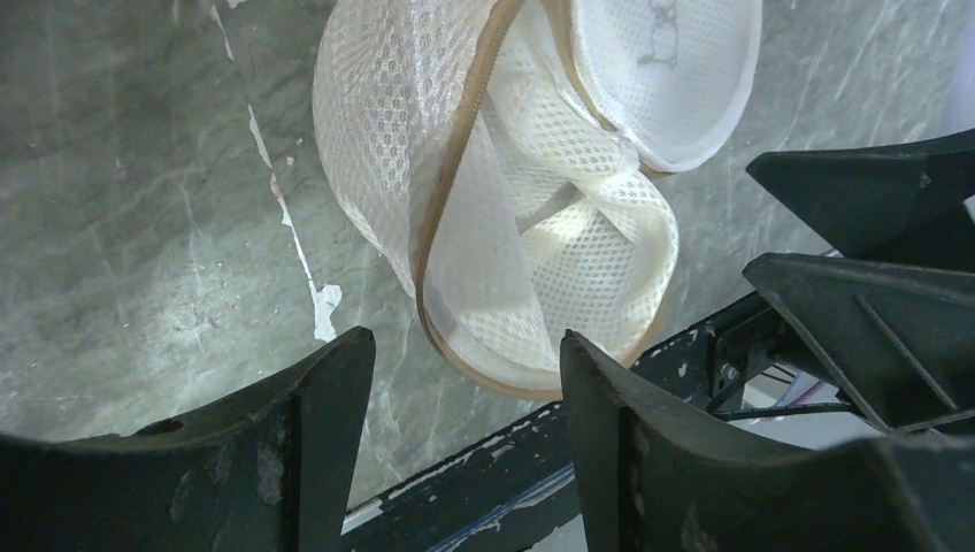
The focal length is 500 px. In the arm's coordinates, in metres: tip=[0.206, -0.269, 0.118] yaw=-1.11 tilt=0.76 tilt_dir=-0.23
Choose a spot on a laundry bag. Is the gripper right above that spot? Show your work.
Laundry bag: at (509, 109)
Where the gripper would land: (446, 322)
Error right in the picture ~ 0.063 m
Error up in the picture ~ 0.065 m
Picture right, in the arm's axes = (cos(yaw), sin(yaw)) = (cos(-1.11), sin(-1.11)) = (0.445, -0.896)
Picture up, in the arm's axes = (-sin(yaw), cos(yaw)) = (0.896, 0.445)
Move = error right * picture right + error up * picture up = 0.063 * (0.445, -0.896) + 0.065 * (0.896, 0.445) = (0.086, -0.028) m
Goal = tip + move = (0.206, -0.269) + (0.086, -0.028) = (0.292, -0.297) m
Distance to move = sqrt(0.086**2 + (-0.028)**2) = 0.090 m
Lined up (within 0.02 m)? 0.090 >= 0.02, so no
